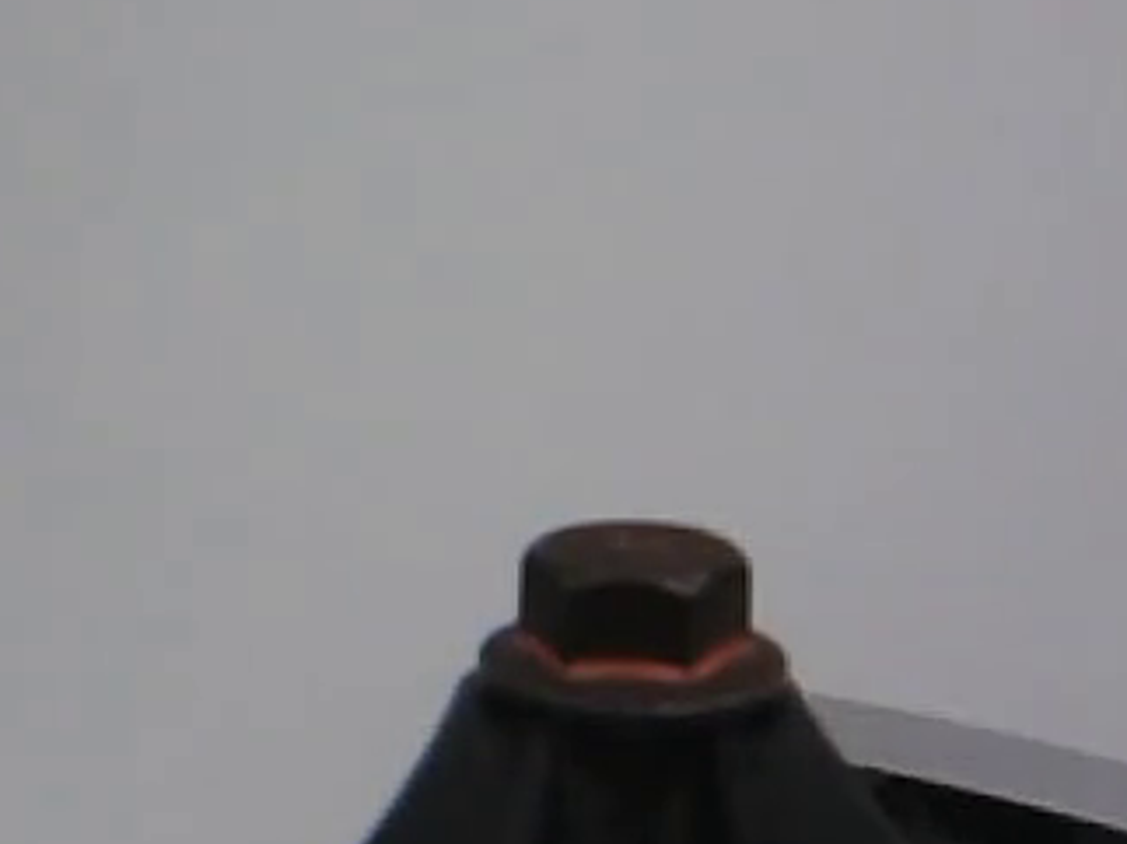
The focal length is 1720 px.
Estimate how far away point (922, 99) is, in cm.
52.5
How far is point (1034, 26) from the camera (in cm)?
51.6
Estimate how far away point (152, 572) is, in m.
0.590
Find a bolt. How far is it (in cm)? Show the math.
Pixel: (610, 586)
Opposite edges: (523, 593), (747, 593)
Size in the image = 747 - 523 = 224 px
Actual size ~ 1.5 cm
Depth = focal length * actual size / size in the image = 1720 * 1.5 / 224 = 11.5 cm
